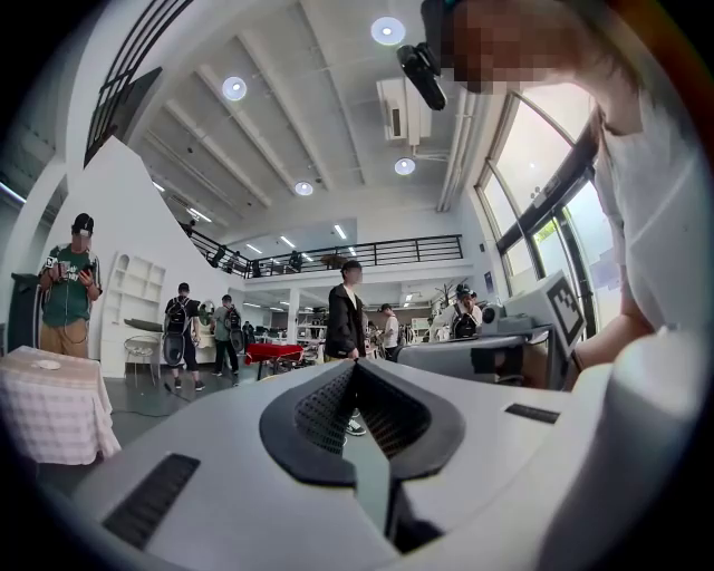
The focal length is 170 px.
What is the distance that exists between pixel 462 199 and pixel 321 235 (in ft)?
17.07

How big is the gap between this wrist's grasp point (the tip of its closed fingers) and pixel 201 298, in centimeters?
463.6

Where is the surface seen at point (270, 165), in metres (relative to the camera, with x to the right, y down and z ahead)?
(-2.782, -3.834, 4.595)

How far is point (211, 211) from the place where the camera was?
218.22 inches

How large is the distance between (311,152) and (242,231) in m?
4.38

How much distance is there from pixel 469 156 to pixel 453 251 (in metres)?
2.81

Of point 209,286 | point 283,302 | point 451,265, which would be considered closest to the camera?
point 209,286

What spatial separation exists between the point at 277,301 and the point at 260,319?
1.18 m

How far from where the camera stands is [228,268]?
17.237 ft

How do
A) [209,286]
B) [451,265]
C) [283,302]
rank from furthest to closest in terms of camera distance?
[283,302] → [451,265] → [209,286]

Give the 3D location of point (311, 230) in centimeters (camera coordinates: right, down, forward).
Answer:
(-165.9, -197.5, 627.5)

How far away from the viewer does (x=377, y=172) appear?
4.91m

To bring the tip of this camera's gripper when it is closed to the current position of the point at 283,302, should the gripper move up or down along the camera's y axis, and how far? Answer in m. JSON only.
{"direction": "down", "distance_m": 0.773}

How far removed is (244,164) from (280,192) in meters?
1.68

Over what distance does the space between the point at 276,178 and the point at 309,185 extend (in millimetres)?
1944

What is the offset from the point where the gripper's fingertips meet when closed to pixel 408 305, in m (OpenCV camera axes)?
(2.353, 0.992, 6.976)

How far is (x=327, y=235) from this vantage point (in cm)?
661.4

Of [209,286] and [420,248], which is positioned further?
[420,248]

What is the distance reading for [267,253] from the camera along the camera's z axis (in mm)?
7236

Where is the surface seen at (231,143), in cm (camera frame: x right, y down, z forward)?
(-370.4, -415.9, 351.4)

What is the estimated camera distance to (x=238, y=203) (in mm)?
5696

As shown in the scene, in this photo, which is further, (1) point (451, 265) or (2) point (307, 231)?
(2) point (307, 231)

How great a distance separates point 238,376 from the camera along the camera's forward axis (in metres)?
2.87

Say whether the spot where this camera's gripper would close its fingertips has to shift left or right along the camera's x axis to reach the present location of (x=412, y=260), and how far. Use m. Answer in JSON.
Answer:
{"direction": "right", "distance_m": 1.788}

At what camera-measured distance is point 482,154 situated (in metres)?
2.91

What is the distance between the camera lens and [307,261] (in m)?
6.33
